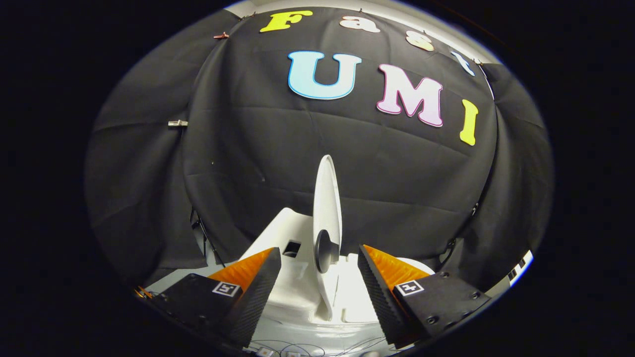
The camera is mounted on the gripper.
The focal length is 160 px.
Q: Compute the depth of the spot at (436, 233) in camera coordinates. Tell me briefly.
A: Somewhere near 834 millimeters.
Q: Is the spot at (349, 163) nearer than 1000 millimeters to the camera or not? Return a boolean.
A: True
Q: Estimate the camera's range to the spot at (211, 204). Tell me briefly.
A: Estimated at 781 millimeters.
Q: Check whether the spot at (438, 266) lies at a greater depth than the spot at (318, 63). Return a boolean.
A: True
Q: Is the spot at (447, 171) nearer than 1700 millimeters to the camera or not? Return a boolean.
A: True
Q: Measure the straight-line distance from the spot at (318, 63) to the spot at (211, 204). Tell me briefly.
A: approx 1021 millimeters
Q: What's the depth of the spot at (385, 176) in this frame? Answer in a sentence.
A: It's 718 millimeters away.
